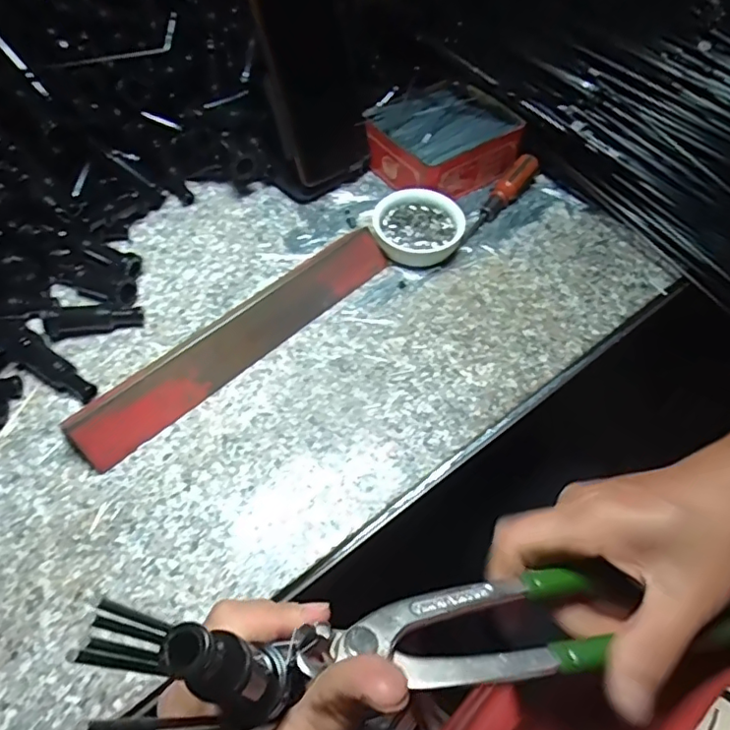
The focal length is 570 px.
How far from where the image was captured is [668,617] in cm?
22.4

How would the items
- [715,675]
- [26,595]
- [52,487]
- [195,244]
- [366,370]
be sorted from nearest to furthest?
[715,675]
[26,595]
[52,487]
[366,370]
[195,244]

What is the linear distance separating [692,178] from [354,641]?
1.426ft

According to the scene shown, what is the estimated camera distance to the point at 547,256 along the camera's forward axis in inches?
18.84

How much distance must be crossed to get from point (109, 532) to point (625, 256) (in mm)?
442

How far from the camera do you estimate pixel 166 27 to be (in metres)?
0.517

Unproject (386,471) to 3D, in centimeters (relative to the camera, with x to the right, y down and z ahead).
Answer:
(1.3, 6.7, 35.7)

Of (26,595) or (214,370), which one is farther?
(214,370)

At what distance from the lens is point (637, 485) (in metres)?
0.252

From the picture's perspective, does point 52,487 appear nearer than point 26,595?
No

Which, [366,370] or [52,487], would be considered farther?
[366,370]

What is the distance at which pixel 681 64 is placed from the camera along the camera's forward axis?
0.477 m

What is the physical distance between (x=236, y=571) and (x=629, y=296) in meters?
0.355

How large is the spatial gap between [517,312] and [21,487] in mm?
361

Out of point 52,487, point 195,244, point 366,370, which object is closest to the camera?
point 52,487

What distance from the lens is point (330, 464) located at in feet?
1.176

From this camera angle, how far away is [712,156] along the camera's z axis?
0.448m

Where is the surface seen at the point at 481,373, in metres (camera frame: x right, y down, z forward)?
(0.083, 0.006, 0.405)

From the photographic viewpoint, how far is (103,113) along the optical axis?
1.540ft

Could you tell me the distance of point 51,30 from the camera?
480 millimetres

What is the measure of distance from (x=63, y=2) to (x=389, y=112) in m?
0.299

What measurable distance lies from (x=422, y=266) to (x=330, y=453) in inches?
7.06

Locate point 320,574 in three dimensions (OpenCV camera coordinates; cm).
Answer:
(-2.6, 12.1, 32.7)
